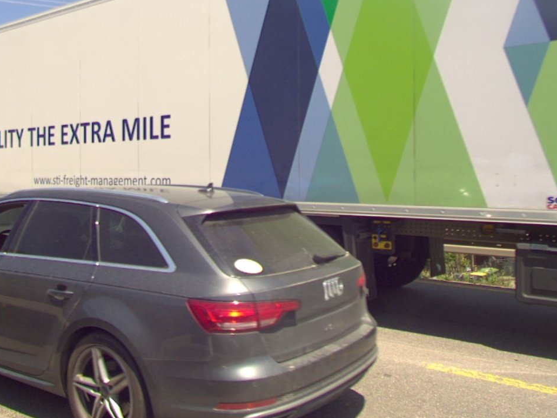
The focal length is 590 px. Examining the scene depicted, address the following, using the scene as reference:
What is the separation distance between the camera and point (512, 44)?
5069 millimetres

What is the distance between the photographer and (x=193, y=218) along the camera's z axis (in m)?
2.97

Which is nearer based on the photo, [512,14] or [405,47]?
[512,14]

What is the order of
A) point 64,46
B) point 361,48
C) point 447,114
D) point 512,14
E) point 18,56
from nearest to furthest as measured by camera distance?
point 512,14
point 447,114
point 361,48
point 64,46
point 18,56

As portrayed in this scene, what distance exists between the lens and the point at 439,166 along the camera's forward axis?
5.46 metres

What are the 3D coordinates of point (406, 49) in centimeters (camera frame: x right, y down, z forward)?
(116, -143, 554)

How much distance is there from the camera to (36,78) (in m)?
8.52

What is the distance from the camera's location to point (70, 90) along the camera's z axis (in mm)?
8082

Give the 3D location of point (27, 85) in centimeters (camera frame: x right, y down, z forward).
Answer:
(-394, -187, 868)

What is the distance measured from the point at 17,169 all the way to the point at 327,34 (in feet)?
18.5

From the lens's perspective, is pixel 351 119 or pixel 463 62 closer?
pixel 463 62

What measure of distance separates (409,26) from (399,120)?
33.1 inches

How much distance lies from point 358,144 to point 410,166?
54 cm

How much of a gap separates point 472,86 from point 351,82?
3.62ft

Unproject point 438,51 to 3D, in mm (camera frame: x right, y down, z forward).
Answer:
(1395, -1356, 5366)

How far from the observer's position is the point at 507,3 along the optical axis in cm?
507

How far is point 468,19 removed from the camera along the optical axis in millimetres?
5262

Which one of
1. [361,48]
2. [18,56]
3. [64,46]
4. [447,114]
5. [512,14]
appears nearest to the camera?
[512,14]

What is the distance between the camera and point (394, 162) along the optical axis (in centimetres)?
559

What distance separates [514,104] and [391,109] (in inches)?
39.7

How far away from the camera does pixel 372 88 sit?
5.69 meters

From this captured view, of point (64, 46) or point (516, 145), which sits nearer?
point (516, 145)

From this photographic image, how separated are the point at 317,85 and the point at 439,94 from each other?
3.94 ft
